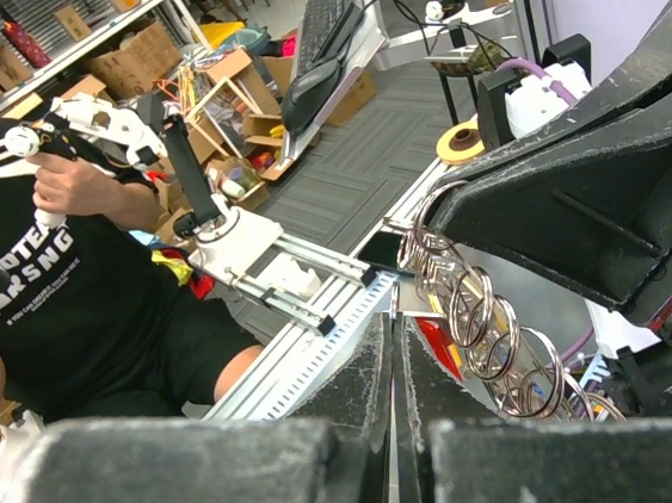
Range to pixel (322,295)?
0.892 m.
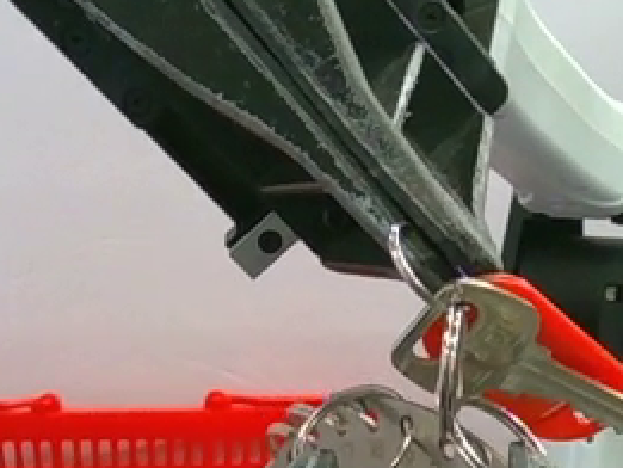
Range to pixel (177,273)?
0.911 m.
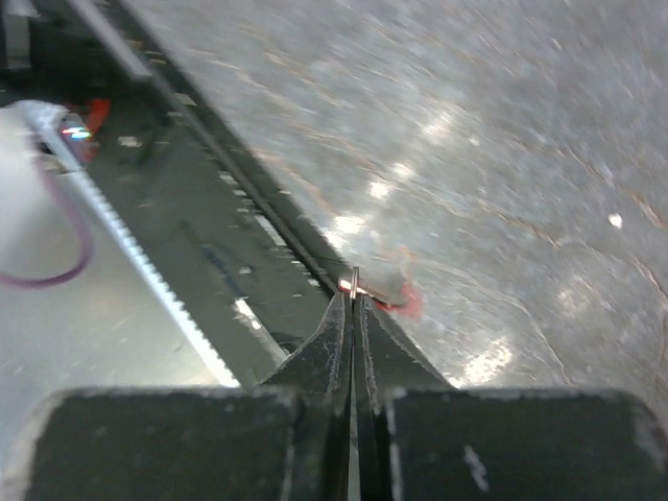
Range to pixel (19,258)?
0.493 m.
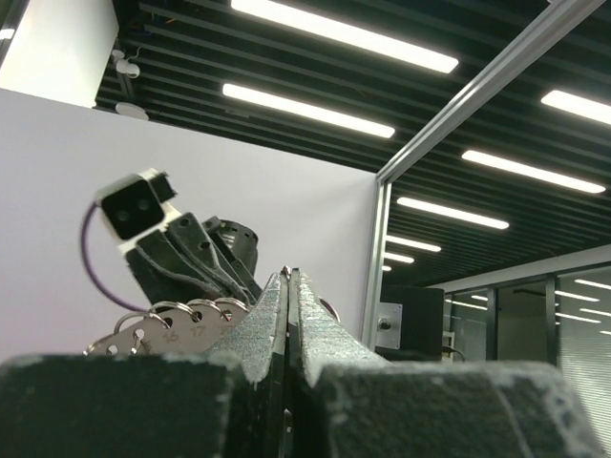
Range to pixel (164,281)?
0.297 m.
